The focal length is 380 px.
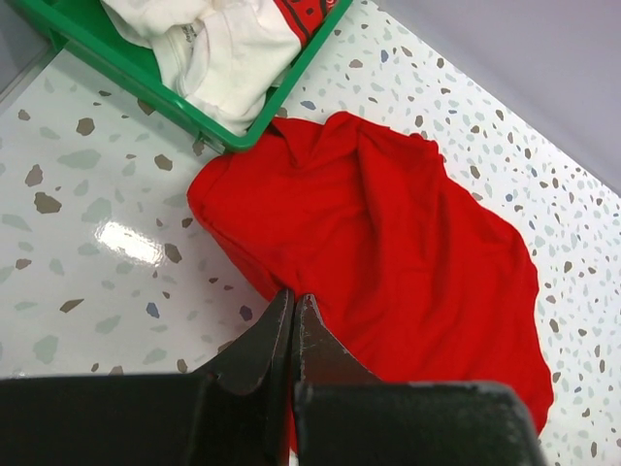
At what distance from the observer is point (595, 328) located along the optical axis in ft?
1.90

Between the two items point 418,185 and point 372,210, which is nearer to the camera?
point 372,210

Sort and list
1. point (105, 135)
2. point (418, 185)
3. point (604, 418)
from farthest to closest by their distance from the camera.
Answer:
1. point (604, 418)
2. point (418, 185)
3. point (105, 135)

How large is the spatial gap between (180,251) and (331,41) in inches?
13.24

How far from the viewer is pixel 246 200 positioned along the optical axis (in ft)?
1.30

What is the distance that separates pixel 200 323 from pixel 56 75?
27.2 centimetres

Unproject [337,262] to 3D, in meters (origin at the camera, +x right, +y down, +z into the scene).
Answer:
(0.023, 0.030, 0.427)

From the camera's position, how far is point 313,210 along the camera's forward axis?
16.83 inches

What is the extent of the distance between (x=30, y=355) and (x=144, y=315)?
8.8cm

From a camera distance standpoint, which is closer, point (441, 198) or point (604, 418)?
point (441, 198)

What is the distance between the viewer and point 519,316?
0.52m

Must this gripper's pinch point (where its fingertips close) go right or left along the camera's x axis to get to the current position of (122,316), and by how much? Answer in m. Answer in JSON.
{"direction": "left", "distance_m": 0.165}

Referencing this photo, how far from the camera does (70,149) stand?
346 millimetres

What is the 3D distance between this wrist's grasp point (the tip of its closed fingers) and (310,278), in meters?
0.26

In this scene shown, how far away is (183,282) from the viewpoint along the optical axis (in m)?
0.36

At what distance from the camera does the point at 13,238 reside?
0.32 meters

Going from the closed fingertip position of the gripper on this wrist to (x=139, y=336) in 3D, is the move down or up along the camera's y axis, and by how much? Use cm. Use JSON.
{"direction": "down", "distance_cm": 6.5}

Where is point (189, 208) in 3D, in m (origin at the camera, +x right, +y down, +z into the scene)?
(-0.127, -0.028, 0.377)

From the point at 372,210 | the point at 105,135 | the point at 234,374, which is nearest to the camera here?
the point at 234,374

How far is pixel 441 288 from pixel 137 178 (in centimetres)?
36.7

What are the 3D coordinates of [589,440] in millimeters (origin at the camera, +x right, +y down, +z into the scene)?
(382, 286, 525)

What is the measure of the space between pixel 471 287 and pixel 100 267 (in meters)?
0.43

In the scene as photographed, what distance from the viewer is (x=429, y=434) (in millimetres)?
30

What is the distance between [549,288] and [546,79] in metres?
0.32

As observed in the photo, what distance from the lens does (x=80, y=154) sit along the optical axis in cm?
34.8

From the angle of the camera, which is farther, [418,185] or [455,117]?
[455,117]

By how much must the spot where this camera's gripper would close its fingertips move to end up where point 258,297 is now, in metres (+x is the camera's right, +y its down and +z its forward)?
(-0.051, 0.038, 0.238)
